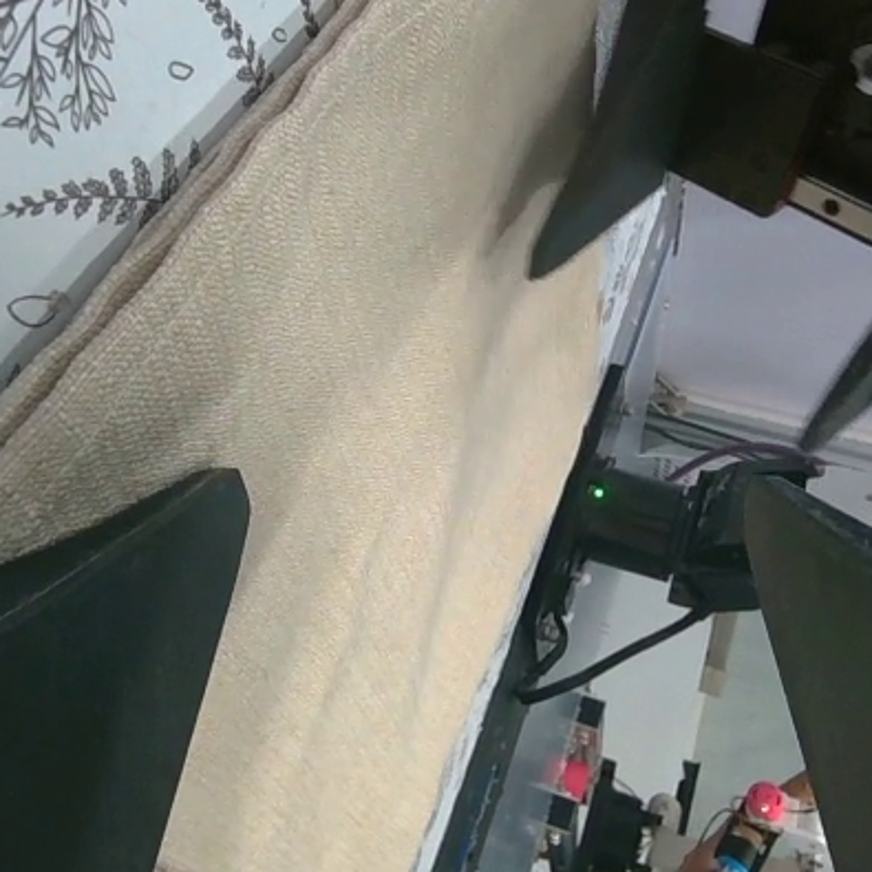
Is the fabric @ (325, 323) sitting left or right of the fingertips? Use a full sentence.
Relative to the end effector, the fabric @ (325, 323) falls on the left.
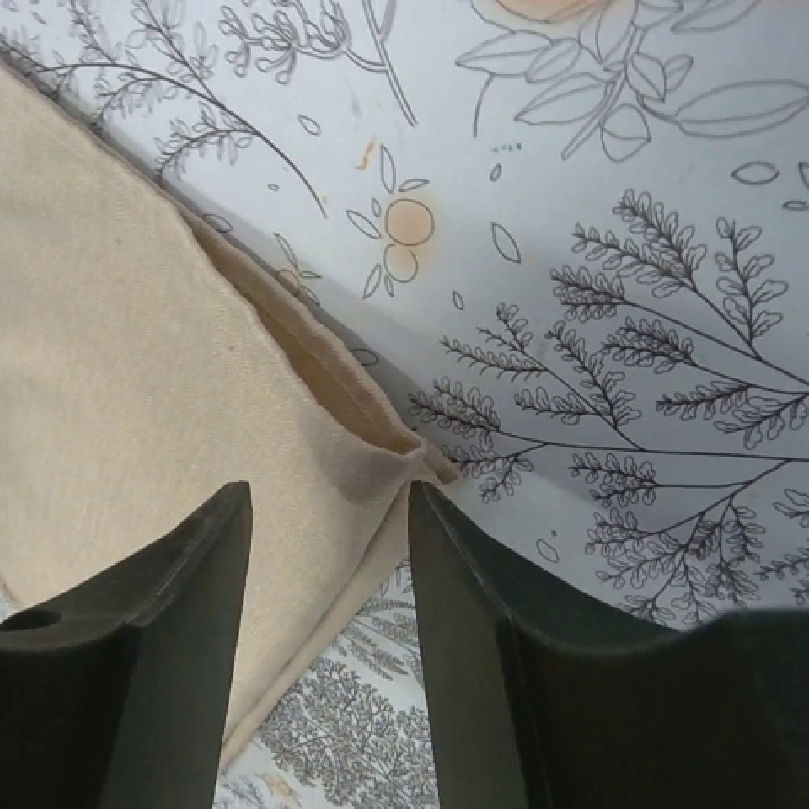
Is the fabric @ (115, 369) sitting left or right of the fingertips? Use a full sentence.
Relative to the end effector, the fabric @ (115, 369) falls on the left.
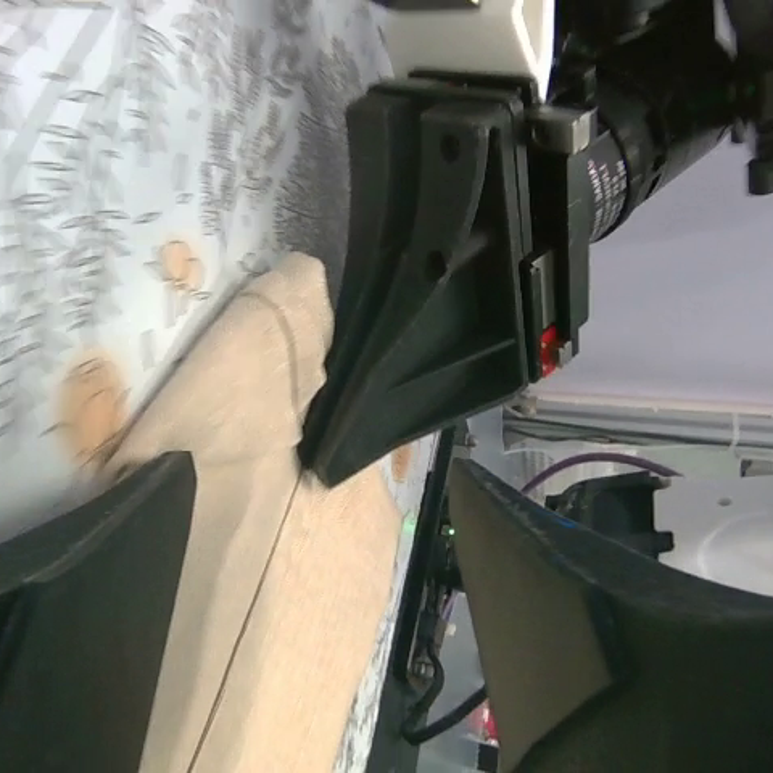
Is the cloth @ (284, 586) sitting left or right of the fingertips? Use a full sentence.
Relative to the end effector, the cloth @ (284, 586) falls on the left.
